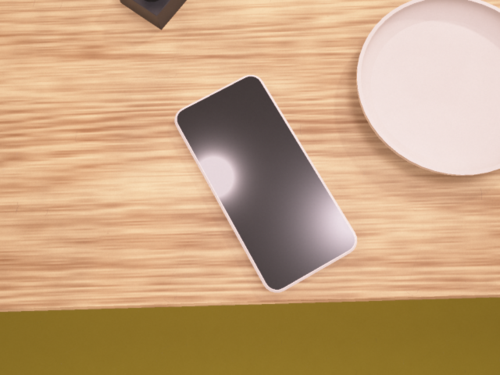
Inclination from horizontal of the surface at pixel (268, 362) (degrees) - 0 deg
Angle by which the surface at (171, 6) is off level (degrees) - 89 deg
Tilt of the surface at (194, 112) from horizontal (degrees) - 0 deg
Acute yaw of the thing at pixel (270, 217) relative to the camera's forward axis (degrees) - 27 deg
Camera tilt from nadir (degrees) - 13 deg
